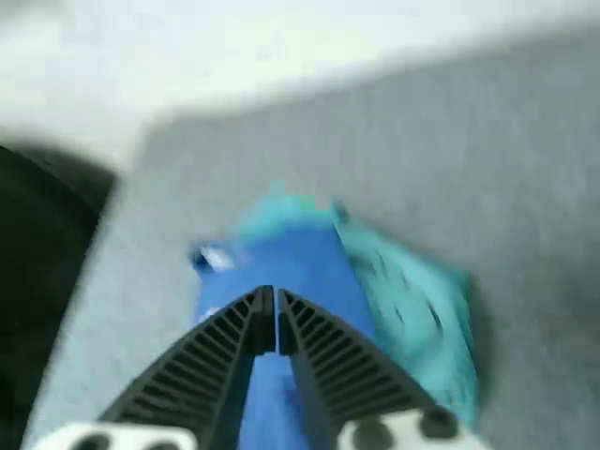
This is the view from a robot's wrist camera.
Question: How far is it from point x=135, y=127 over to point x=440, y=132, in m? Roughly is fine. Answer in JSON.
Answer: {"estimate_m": 0.47}

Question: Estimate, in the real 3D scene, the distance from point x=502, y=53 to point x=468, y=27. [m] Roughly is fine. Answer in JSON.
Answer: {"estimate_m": 0.05}

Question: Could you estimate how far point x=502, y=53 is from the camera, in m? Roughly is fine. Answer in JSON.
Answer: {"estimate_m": 0.44}

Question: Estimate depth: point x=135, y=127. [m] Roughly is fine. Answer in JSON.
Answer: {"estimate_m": 0.66}

